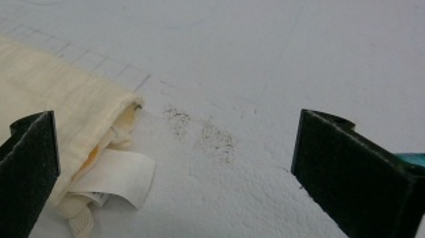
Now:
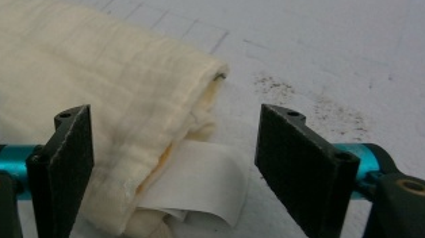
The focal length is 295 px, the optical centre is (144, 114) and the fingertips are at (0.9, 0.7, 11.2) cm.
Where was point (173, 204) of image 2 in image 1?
[96, 189]
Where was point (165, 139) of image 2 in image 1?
[94, 141]
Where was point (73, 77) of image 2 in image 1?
[29, 100]
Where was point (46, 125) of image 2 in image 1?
[4, 131]
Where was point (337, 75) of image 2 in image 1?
[221, 108]
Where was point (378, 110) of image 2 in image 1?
[243, 132]
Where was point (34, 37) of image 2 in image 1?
[2, 72]
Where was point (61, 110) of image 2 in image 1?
[18, 118]
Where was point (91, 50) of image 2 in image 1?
[44, 83]
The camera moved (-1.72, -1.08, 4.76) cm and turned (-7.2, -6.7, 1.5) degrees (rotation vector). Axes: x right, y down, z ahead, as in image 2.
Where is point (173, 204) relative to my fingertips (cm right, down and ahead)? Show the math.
Same point in image 1: (96, 189)
Lens distortion: small
Corrected for the turn = (96, 189) rotated by (7.2, 6.7, -1.5) degrees = (133, 151)
Parallax in y = 151 − 204 = -53 px
Pixels from centre = 151 − 114 = 37 px
Depth = (focal length × move down − pixels from centre × move ahead) / parallax = (295 × (-1.08) − 37 × 4.76) / (-53) = (-318.6 − 176.12) / (-53) = -494.72 / (-53) = 9.3 cm
Right of the camera = (x − centre x) × depth / focal length = (173 − 144) × 9.3 / 295 = 0.9 cm
Down from the camera = (y − centre y) × depth / focal length = (204 − 114) × 9.3 / 295 = 2.8 cm
Offset = (right, down, depth) − fingertips = (0.9, 2.8, 9.3) − (0.9, 0.7, 11.2) = (0.0, 2.1, -1.9) cm
Between the fingers? maybe
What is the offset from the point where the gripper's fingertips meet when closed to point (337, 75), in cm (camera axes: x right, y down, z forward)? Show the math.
Same point in image 1: (221, 108)
Lens distortion: small
Corrected for the turn = (221, 108) rotated by (7.2, 6.7, -1.5) degrees = (260, 67)
Parallax in x = 260 − 337 = -77 px
Pixels from centre = 260 − 144 = 116 px
Depth = (focal length × move right − pixels from centre × move ahead) / parallax = (295 × (-1.72) − 116 × 4.76) / (-77) = (-507.4 − 552.16) / (-77) = -1059.56 / (-77) = 13.8 cm
Right of the camera = (x − centre x) × depth / focal length = (337 − 144) × 13.8 / 295 = 9.0 cm
Down from the camera = (y − centre y) × depth / focal length = (75 − 114) × 13.8 / 295 = -1.8 cm
Offset = (right, down, depth) − fingertips = (9.0, -1.8, 13.8) − (0.9, 0.7, 11.2) = (8.1, -2.5, 2.6) cm
Between the fingers? no
